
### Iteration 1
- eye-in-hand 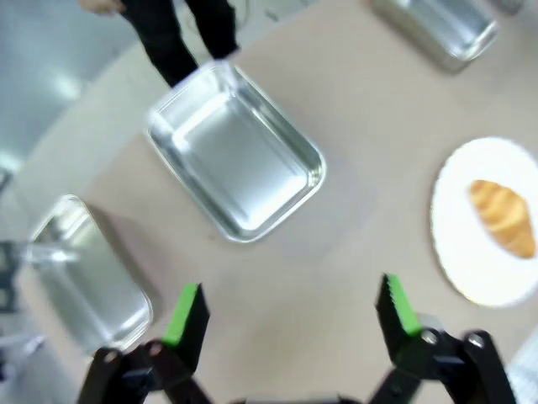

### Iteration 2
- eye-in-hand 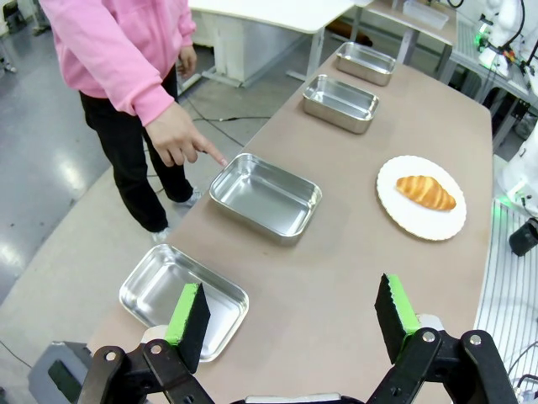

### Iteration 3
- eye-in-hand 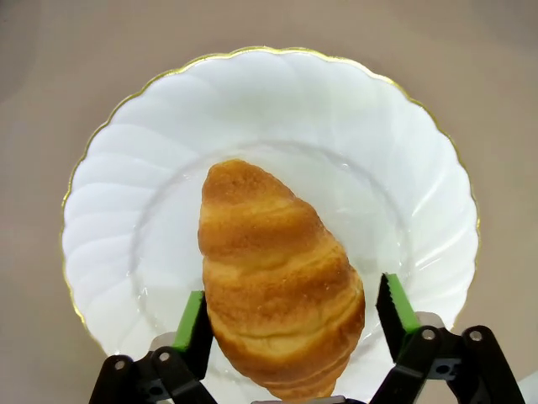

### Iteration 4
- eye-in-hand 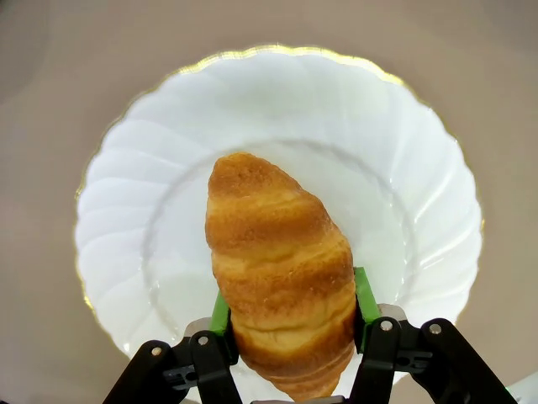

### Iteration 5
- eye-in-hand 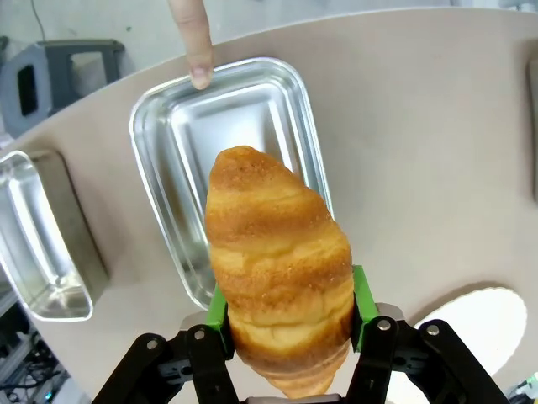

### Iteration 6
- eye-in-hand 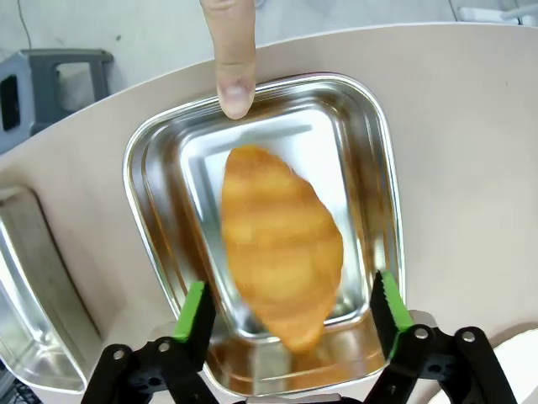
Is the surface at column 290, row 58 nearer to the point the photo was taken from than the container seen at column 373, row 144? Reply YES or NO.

NO

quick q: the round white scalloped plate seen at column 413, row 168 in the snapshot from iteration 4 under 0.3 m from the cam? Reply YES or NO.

YES

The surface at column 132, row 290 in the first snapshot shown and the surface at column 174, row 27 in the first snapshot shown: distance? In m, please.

0.833 m

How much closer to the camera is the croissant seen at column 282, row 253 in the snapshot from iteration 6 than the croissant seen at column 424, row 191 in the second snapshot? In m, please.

0.428 m

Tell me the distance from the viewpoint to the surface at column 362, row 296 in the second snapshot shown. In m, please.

0.498 m

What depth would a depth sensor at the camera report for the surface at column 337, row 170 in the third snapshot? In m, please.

0.130 m

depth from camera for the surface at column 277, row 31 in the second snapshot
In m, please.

2.236 m

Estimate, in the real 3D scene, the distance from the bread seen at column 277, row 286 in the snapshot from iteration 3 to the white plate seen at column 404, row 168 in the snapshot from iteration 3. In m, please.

0.076 m

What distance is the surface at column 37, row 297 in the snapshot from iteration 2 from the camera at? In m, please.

1.289 m

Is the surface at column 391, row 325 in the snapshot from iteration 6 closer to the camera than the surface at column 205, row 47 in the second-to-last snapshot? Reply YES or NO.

YES

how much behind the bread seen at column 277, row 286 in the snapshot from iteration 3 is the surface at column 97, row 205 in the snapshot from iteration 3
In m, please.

0.021 m

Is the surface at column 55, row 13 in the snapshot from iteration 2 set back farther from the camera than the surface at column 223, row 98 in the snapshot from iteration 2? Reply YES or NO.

NO

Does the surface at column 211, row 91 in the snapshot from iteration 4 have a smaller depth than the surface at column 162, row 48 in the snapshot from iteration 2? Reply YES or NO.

YES

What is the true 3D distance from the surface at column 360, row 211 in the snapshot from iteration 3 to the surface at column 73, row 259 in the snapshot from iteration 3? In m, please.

0.148 m

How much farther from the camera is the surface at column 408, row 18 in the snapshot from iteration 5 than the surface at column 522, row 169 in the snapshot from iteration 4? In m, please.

0.070 m

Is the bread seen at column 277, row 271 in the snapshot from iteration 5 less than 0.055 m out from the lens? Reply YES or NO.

NO

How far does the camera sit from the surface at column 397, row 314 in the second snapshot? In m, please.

0.110 m

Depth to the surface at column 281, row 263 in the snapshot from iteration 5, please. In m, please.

0.105 m

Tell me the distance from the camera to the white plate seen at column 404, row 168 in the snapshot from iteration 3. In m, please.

0.128 m

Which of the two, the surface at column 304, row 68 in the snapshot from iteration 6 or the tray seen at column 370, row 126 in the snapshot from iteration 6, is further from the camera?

the surface at column 304, row 68 in the snapshot from iteration 6

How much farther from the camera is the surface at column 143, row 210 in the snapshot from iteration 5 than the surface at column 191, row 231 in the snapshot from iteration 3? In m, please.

0.139 m

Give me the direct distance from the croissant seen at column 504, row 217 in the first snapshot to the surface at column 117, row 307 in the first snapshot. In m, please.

0.497 m

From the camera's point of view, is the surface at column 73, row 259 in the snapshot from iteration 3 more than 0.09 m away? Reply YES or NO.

YES

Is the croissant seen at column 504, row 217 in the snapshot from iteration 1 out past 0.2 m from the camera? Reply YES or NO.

YES

